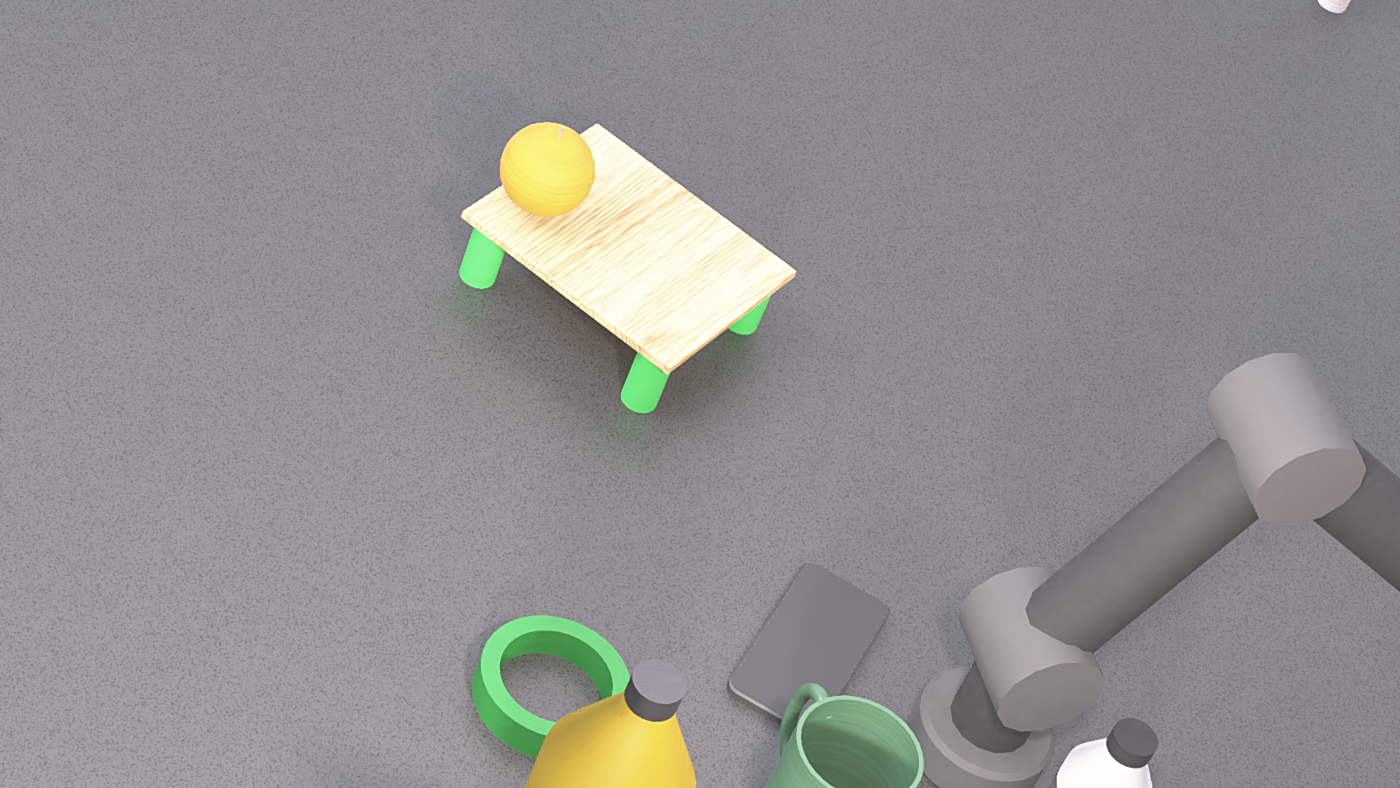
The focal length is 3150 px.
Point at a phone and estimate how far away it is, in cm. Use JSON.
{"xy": [808, 642], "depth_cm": 214.4}
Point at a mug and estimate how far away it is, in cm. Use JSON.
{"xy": [844, 745], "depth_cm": 200.9}
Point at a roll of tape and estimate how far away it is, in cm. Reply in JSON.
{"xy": [544, 641], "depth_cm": 206.9}
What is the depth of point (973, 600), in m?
2.056
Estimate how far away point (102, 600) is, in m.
2.000
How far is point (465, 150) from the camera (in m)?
2.402
